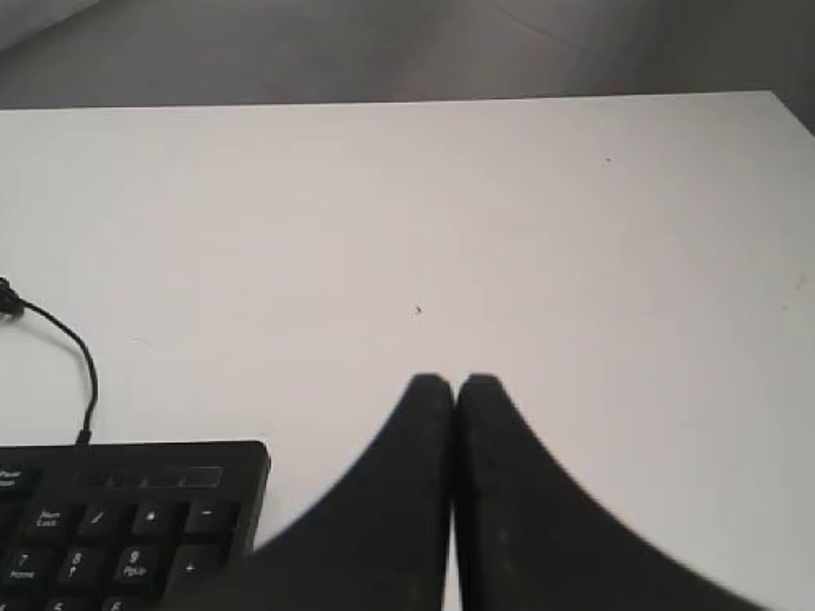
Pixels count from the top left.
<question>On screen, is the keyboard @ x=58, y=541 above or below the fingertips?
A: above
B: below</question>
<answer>B</answer>
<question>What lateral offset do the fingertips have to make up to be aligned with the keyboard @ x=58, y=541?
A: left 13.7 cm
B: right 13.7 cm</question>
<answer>A</answer>
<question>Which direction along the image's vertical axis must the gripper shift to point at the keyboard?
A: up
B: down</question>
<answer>B</answer>
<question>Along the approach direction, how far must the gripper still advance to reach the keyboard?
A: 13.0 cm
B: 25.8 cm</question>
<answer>A</answer>
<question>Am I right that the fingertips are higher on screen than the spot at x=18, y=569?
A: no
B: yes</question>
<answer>B</answer>
